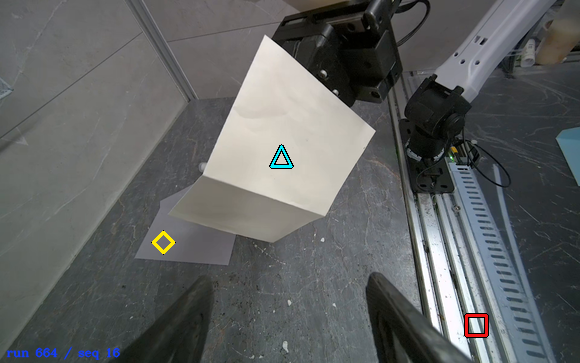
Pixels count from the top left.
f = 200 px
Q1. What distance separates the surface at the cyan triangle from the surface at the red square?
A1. 0.349 m

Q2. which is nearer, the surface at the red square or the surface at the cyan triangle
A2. the surface at the cyan triangle

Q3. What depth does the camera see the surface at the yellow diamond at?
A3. 0.439 m

